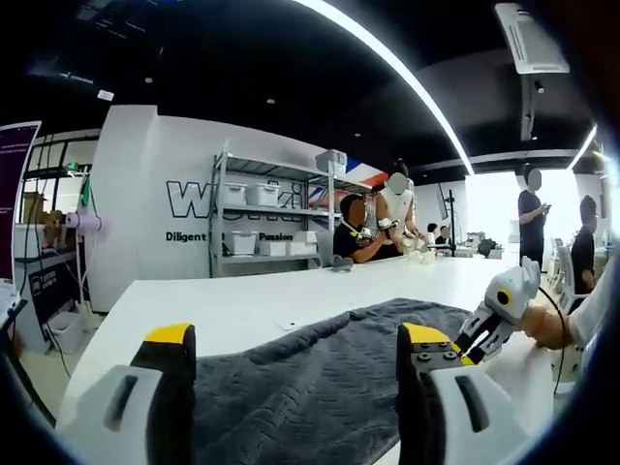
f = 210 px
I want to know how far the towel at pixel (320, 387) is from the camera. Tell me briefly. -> 0.22 meters from the camera.
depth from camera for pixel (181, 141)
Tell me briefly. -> I'd say 2.10 meters.
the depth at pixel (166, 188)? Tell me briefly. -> It's about 2.02 meters away.
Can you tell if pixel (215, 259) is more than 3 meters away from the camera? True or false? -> False
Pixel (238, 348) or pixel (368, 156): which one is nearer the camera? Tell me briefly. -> Pixel (238, 348), by the look of it.
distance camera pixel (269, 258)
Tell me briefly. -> About 2.24 meters from the camera.
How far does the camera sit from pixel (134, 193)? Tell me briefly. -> The depth is 1.72 meters.
